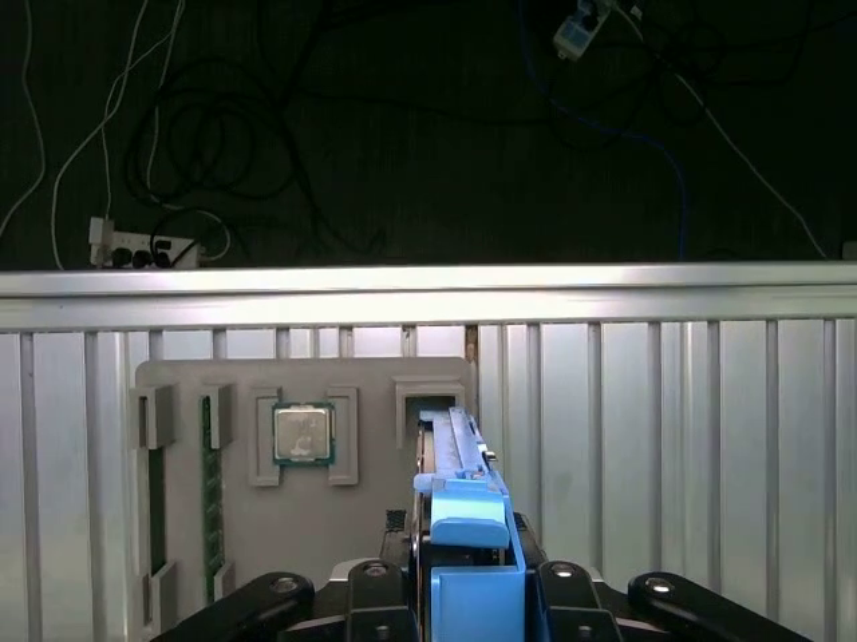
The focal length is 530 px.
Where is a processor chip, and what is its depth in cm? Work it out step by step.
Pixel: (301, 424)
Endpoints: (303, 403), (303, 464)
Size in pixels = 464 - 403 = 61 px
Real size ≈ 3.7 cm
Distance = focal length · real size / size in pixels = 530 · 3.7 / 61 = 32.1 cm
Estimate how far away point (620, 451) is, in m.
0.344
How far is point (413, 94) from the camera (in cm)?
115.8
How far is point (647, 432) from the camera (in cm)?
34.4
